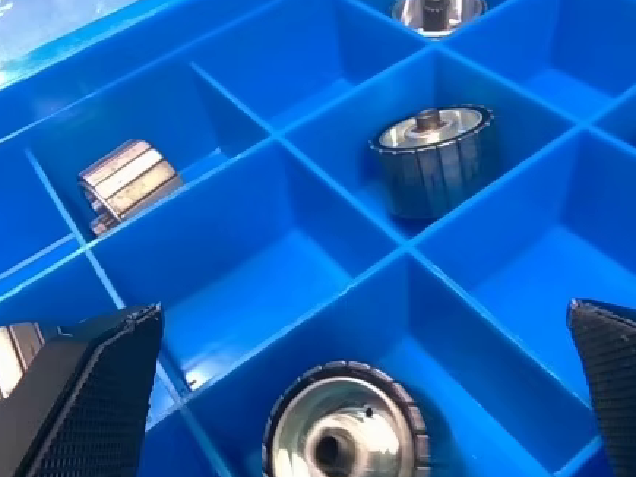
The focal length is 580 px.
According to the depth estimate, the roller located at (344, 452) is 0.111 metres from the camera.
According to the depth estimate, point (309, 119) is 0.161 metres from the camera.
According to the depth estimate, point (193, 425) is 0.108 metres from the camera.
